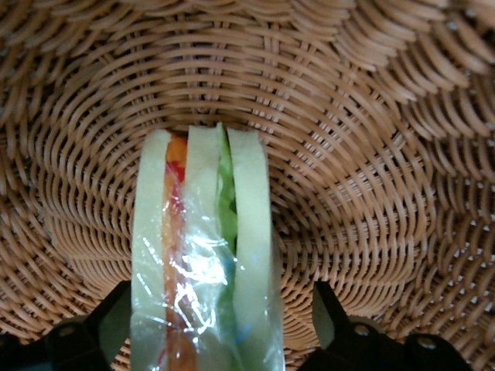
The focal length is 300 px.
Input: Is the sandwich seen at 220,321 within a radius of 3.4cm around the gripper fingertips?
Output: no
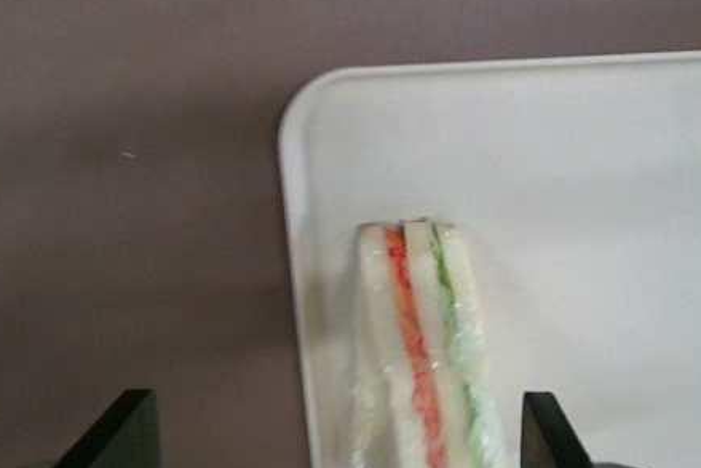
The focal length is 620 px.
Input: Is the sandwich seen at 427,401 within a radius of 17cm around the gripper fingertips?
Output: yes
